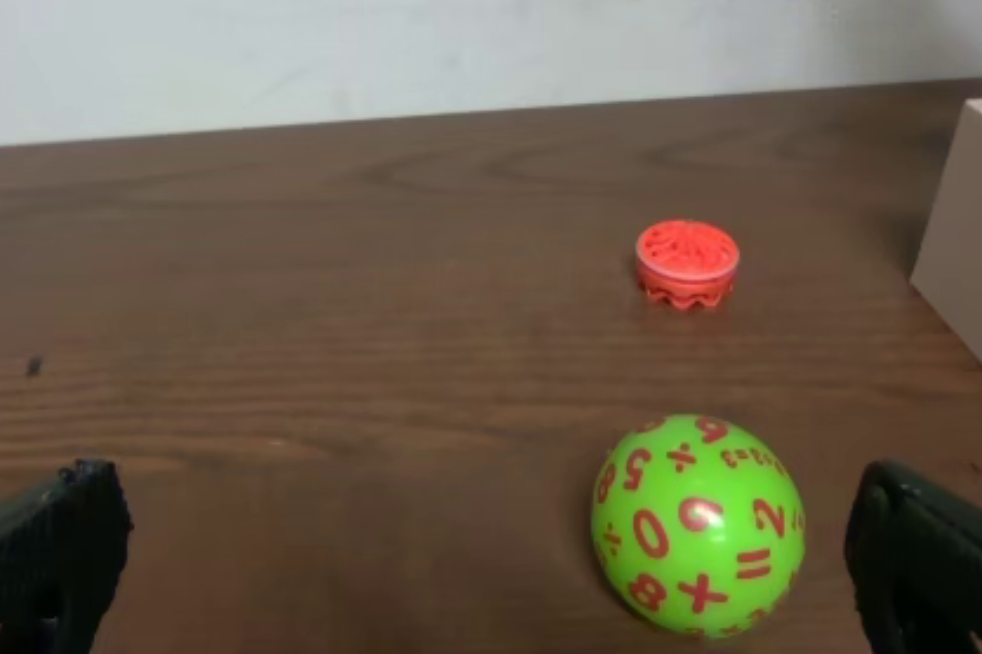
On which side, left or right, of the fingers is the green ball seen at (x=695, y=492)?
Right.
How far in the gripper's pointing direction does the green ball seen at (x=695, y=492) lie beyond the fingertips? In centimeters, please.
About 9.2 centimeters.
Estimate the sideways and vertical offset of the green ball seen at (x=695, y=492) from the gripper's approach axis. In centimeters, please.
Right 6.3 centimeters; down 9.0 centimeters.
